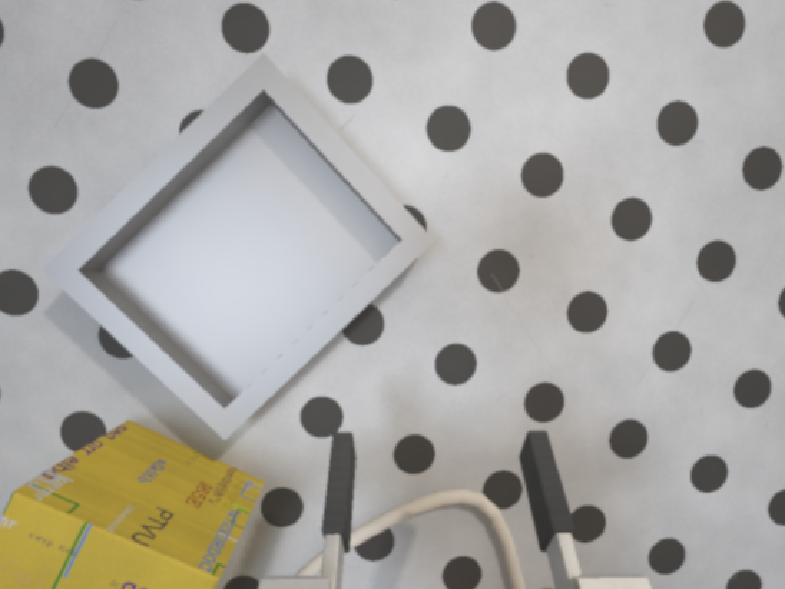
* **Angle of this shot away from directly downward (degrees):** 5
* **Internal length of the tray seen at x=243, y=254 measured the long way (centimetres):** 8.1
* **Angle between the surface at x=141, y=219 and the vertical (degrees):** 2
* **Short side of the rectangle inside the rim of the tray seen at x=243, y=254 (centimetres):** 6.2
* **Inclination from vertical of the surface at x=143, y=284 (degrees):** 90
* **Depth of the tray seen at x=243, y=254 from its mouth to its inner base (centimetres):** 1.2
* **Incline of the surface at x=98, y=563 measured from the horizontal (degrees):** 0
